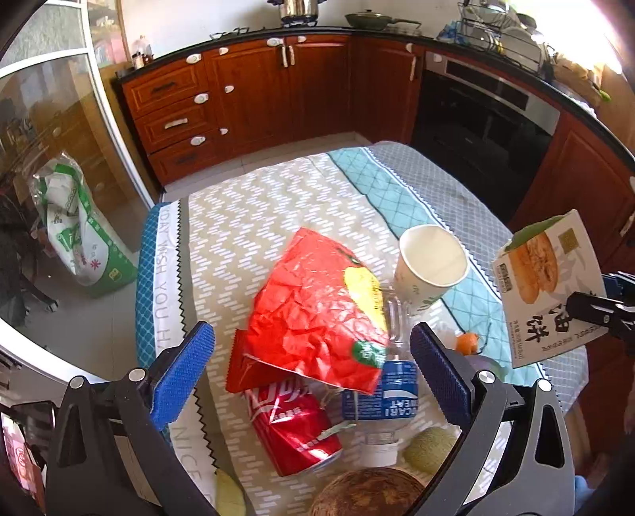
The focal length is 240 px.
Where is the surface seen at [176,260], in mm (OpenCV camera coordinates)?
(-184, 4, 302)

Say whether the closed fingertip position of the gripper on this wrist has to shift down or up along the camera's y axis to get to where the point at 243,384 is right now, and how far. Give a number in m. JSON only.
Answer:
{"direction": "down", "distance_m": 0.053}

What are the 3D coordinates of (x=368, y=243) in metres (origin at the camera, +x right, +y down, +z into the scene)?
(0.074, -0.019, 0.307)

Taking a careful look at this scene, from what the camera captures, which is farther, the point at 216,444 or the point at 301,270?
the point at 216,444

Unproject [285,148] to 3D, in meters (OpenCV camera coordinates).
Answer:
(-0.144, -0.624, 1.291)

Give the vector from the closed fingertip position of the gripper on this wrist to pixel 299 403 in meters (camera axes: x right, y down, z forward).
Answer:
(-0.007, 0.070, 0.025)

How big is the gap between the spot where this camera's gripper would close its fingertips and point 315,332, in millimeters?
12

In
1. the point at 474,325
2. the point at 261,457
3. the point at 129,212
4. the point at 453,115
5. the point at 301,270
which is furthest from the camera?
the point at 129,212

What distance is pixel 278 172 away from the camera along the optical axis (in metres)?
0.405

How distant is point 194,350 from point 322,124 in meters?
1.442

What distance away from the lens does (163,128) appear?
0.911 metres

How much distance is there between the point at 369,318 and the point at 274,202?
0.272 meters

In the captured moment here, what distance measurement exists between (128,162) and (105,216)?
0.800ft

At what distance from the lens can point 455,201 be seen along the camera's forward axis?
35.7cm

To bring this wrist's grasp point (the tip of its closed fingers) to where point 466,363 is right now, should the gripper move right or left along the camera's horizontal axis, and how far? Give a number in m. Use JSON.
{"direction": "right", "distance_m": 0.058}

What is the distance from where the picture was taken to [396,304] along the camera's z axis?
200 millimetres

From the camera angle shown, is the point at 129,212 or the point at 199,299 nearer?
the point at 199,299

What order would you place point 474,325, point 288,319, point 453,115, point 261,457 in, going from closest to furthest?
point 288,319 < point 261,457 < point 474,325 < point 453,115

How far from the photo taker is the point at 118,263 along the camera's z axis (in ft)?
2.490

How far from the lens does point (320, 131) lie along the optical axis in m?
1.308

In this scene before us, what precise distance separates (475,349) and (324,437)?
17.7 cm

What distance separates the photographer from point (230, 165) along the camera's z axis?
1.240 meters

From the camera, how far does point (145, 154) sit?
982 mm

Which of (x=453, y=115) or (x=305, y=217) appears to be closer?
(x=305, y=217)

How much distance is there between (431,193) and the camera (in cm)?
37.0

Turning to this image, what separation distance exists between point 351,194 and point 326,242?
0.699 feet

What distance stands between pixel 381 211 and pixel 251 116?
107.0 centimetres
